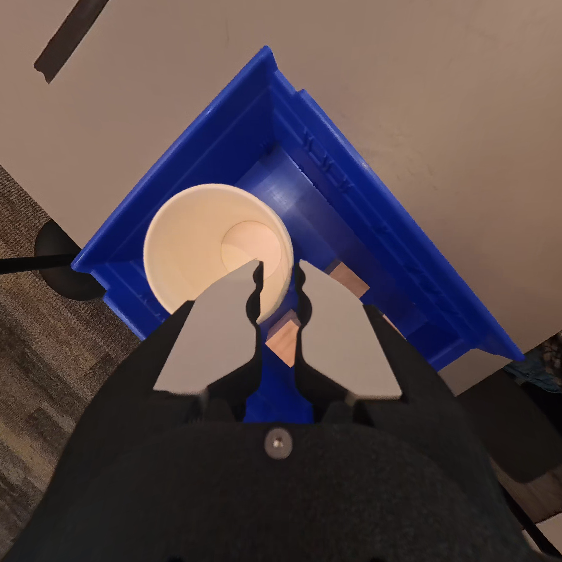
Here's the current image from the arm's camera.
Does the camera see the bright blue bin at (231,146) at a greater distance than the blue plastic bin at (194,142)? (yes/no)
yes

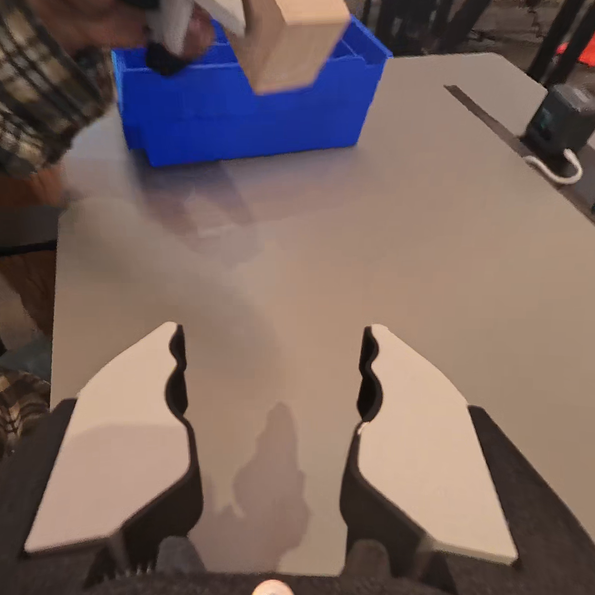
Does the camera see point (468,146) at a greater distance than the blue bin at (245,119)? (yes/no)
yes

